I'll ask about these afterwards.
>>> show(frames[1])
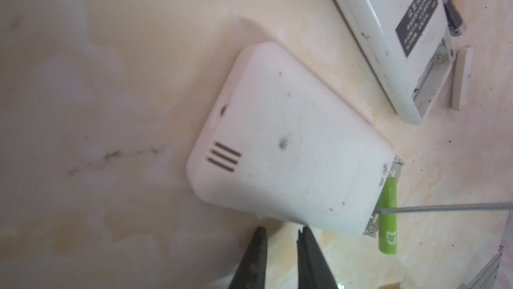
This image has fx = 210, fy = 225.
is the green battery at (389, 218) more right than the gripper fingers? Yes
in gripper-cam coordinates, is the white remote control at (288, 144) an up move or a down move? Up
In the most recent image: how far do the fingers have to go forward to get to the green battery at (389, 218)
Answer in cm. 2.0 cm
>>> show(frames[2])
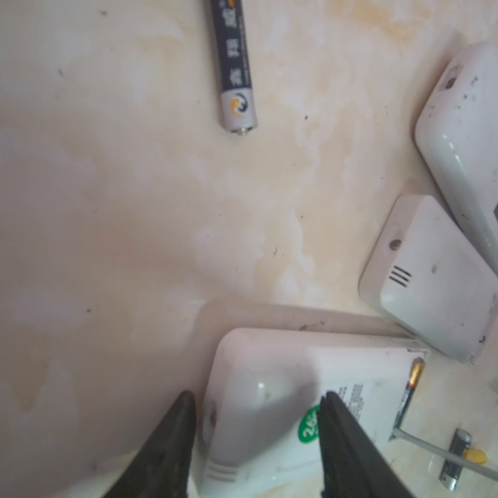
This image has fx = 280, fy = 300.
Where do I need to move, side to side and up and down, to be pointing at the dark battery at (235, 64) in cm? Left by 0.5 cm / up by 9.6 cm
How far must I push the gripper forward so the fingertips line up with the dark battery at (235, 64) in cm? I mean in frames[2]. 2.9 cm
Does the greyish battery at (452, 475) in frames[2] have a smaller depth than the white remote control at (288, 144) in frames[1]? No
